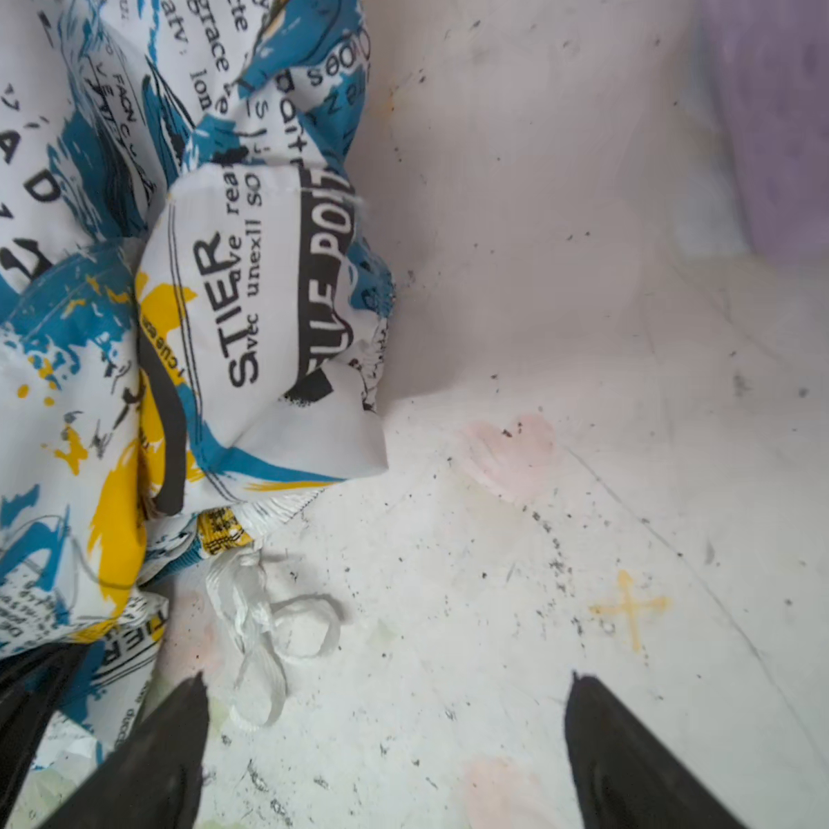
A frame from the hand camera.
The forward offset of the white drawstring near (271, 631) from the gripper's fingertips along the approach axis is 93 mm.
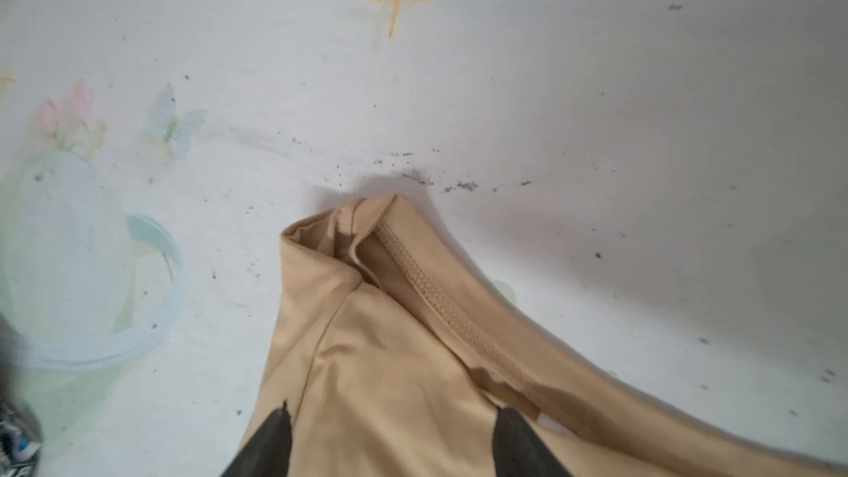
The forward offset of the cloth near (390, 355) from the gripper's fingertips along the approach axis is 57 mm.
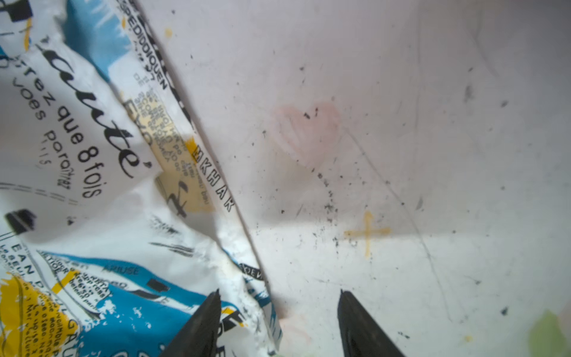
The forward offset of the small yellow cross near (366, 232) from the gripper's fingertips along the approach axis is 33 mm.
